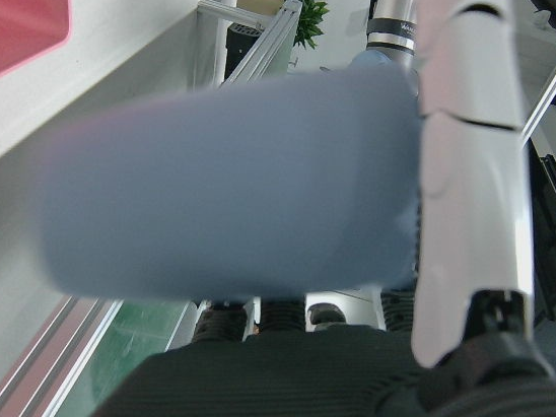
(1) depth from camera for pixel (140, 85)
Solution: Pixel (140, 85) sits about 32 in away.
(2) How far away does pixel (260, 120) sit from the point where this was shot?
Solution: 4 in from the camera.
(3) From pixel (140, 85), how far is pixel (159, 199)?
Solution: It comes to 31 in.
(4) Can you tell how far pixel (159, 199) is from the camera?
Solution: Roughly 4 in.
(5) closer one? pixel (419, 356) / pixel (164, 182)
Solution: Pixel (419, 356) is in front.
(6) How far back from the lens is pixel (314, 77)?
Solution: Estimated at 4 in.
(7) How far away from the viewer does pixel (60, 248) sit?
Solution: About 5 in from the camera.
